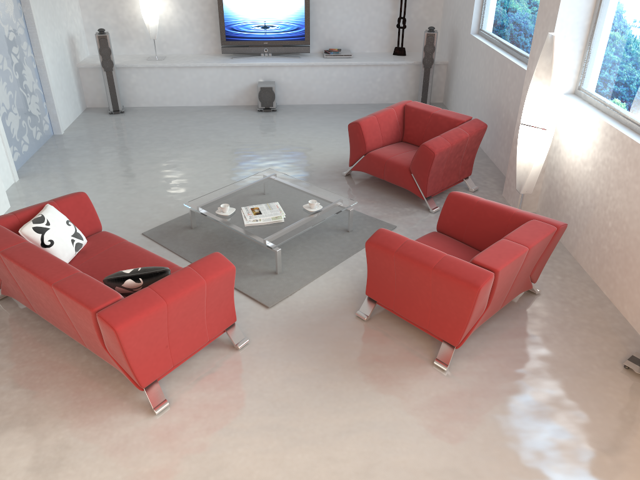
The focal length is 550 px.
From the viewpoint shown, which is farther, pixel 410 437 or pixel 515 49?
pixel 515 49

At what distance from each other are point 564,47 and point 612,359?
2.40 m

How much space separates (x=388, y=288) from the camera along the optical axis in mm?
3934

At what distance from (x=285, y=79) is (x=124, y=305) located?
607 centimetres

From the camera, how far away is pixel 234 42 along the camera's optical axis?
843 cm

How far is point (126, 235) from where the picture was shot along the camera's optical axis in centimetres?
514

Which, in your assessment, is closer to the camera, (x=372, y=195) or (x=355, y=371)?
(x=355, y=371)

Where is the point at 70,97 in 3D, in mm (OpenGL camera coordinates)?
(-3516, 2016, -7825)

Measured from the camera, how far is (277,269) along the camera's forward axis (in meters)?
4.57

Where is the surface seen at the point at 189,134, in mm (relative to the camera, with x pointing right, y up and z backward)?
(-1761, 1416, -7454)

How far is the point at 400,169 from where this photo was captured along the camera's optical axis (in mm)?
5626

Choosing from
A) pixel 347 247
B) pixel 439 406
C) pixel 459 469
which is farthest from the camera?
pixel 347 247

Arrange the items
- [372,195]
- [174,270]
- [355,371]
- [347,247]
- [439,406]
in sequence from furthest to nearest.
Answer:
[372,195] > [347,247] > [174,270] > [355,371] > [439,406]

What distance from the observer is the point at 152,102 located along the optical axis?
847cm

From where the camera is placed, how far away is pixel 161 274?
3.39 m

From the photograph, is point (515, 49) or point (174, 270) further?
point (515, 49)

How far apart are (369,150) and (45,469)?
420 cm

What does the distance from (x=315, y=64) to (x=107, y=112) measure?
3177mm

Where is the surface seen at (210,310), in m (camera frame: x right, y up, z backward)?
(-0.71, -0.46, -3.60)

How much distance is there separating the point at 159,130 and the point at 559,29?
512 cm

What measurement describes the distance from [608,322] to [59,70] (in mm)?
7151

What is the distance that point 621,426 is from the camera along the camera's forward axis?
327 cm

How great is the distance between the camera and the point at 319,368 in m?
3.67
